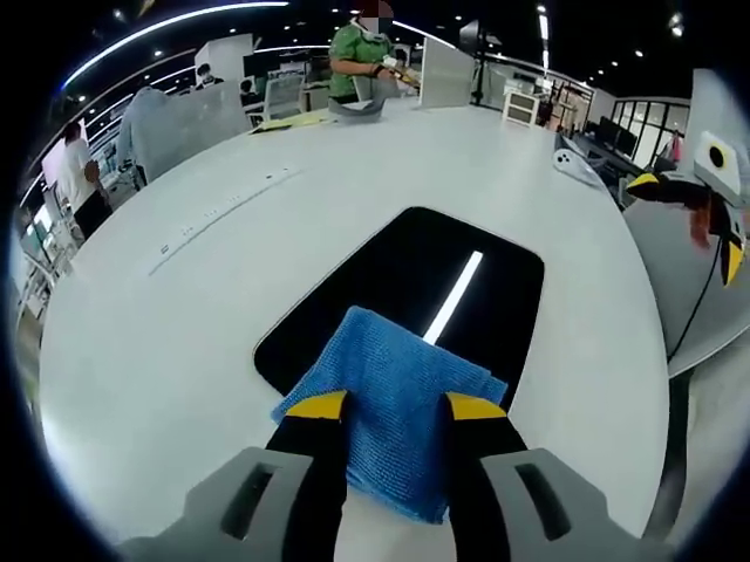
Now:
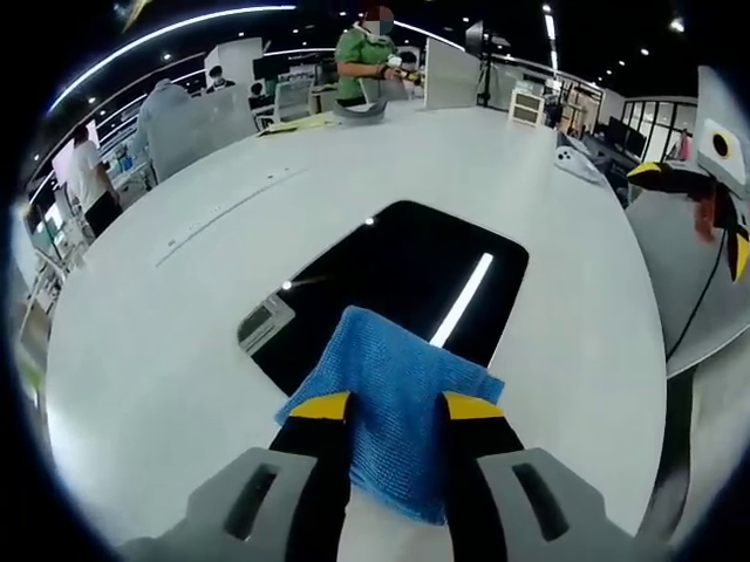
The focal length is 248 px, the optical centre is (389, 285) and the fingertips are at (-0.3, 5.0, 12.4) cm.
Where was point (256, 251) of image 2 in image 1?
[258, 258]
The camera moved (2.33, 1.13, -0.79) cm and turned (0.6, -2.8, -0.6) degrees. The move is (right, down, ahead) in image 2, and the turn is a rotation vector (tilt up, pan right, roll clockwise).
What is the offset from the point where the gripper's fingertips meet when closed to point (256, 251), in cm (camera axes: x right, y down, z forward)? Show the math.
Same point in image 1: (258, 258)
Lens distortion: too large to triangulate
Depth ≈ 23.1 cm
Right of the camera ≈ -13.9 cm
Down from the camera ≈ -3.6 cm
From the fingertips = (right, down, depth) - fingertips = (-13.9, -3.6, 23.1) - (-0.3, 5.0, 12.4) = (-13.6, -8.6, 10.7) cm
Is that point where the fingertips would close? no
